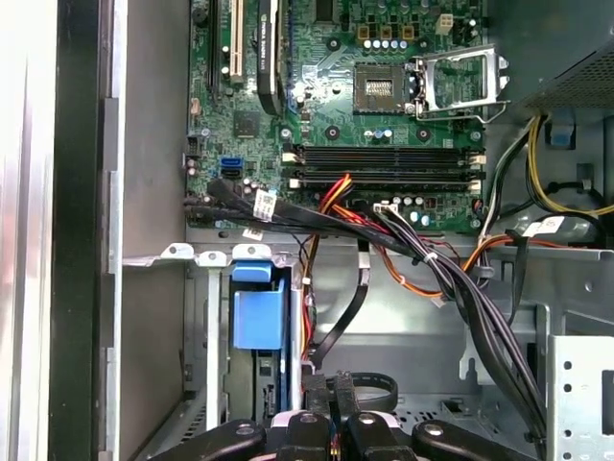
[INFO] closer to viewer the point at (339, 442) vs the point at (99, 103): The point at (339, 442).
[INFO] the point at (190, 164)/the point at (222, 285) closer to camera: The point at (222, 285).
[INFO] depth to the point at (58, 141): 15.8 cm.
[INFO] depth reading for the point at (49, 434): 15.7 cm.
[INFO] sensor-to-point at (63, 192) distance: 15.8 cm.
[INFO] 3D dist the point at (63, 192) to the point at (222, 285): 7.8 cm.
